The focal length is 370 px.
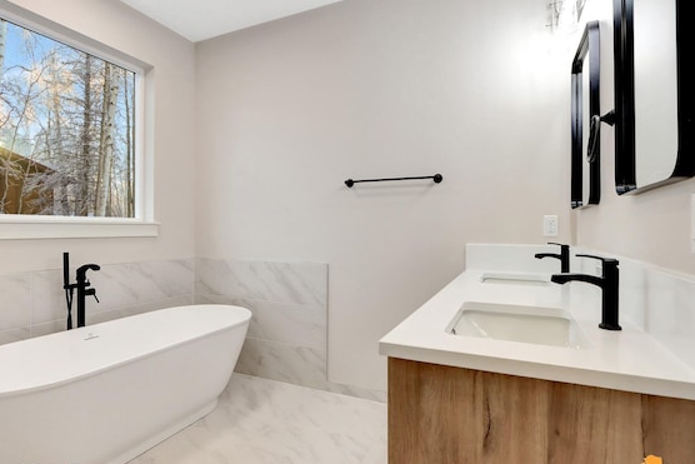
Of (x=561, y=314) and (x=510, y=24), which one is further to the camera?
(x=510, y=24)

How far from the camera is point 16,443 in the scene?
1.30 meters

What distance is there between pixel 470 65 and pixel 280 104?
1289 millimetres

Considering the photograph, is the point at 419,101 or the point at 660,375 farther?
the point at 419,101

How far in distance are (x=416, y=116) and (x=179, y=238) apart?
1.97 m

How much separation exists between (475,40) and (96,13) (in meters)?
2.30

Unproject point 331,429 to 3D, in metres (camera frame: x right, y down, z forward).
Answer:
(-0.09, 1.08, 2.05)

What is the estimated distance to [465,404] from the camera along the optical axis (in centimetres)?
76

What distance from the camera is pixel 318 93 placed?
99.6 inches

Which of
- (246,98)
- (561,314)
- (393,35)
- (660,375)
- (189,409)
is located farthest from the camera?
(246,98)

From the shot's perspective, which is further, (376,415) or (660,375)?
(376,415)

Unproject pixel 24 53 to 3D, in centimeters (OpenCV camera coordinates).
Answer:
(-181, -100, 206)

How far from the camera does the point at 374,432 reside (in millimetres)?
2025

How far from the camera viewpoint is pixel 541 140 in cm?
200

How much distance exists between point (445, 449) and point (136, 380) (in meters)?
1.45

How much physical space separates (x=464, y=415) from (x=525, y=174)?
1.63 m

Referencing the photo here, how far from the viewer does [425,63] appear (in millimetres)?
2254

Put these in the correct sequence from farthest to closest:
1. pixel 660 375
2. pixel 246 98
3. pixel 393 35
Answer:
pixel 246 98 → pixel 393 35 → pixel 660 375

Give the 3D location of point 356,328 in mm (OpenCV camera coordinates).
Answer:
(60, 624, 2437)

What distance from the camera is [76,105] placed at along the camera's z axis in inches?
92.3

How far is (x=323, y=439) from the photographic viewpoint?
195 cm

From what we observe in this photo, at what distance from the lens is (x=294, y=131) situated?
8.54 feet

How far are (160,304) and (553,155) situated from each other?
8.86 ft
